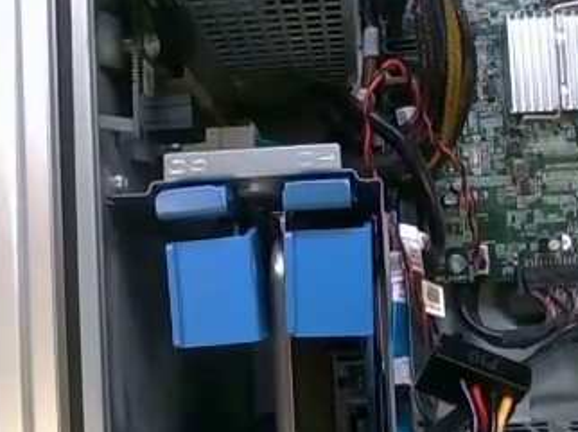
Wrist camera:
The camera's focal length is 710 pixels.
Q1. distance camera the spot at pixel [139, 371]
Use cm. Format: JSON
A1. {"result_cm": 19.9}

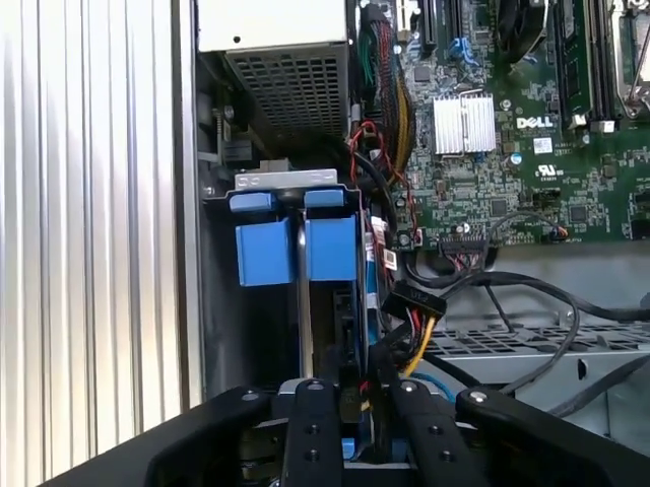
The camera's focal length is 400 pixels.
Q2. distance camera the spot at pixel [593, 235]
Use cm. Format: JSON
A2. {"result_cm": 29.8}

